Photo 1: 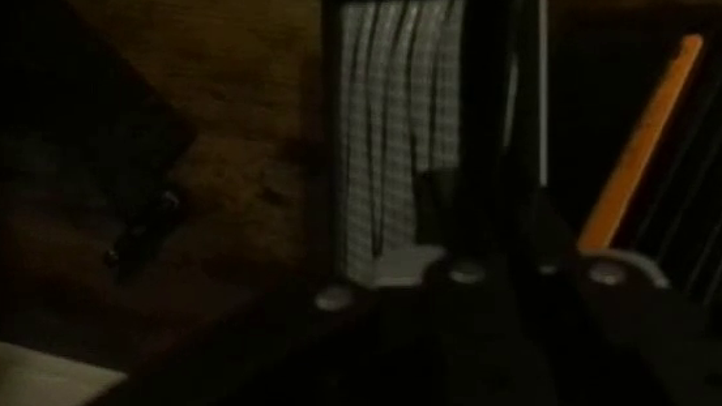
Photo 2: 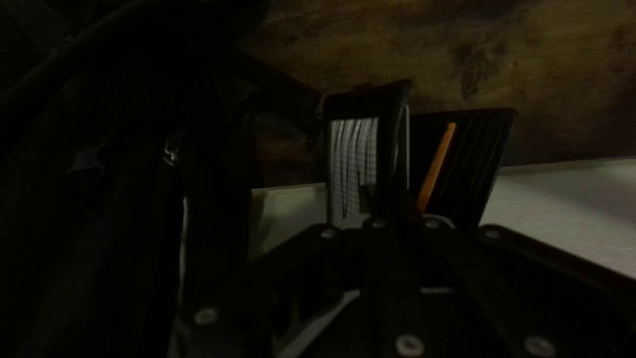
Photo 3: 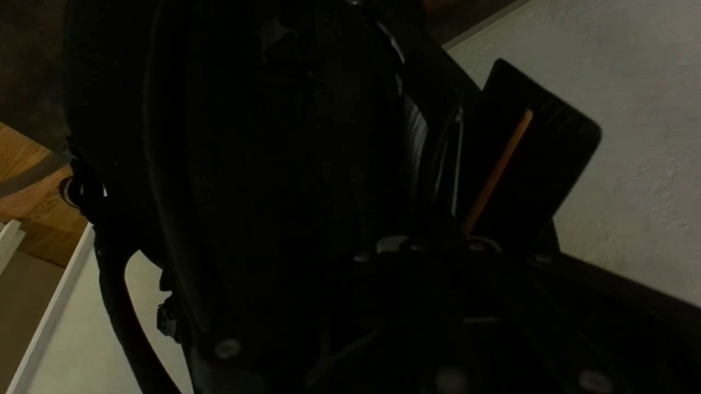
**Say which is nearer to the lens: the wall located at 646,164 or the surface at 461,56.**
The wall located at 646,164, by the look of it.

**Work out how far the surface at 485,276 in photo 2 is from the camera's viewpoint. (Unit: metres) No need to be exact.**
Estimated at 0.09 m.

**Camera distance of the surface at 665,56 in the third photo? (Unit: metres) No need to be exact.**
Maybe 0.30 m.

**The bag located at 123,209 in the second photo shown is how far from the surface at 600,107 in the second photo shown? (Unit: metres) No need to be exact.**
Roughly 0.41 m in a straight line.

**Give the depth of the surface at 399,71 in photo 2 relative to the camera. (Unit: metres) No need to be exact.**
Maybe 0.35 m.

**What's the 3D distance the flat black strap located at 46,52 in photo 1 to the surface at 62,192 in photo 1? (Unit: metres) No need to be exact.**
Straight line: 0.06 m.

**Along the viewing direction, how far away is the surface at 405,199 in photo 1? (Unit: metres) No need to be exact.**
Roughly 0.17 m from the viewpoint.

